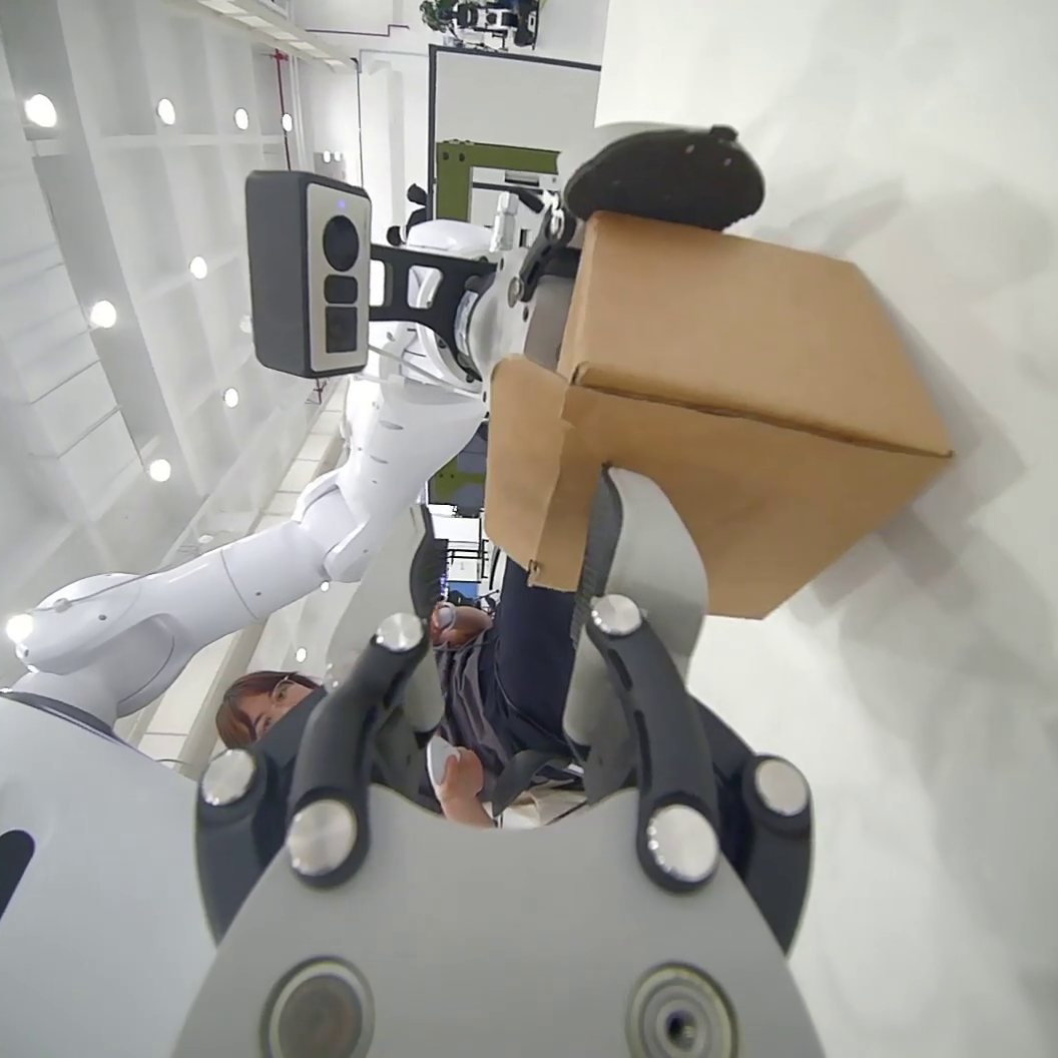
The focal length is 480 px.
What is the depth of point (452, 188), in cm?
74.7
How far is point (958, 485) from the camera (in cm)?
10.2
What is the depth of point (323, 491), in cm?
51.9
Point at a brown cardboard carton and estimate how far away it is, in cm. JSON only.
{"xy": [743, 373], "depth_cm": 9.8}
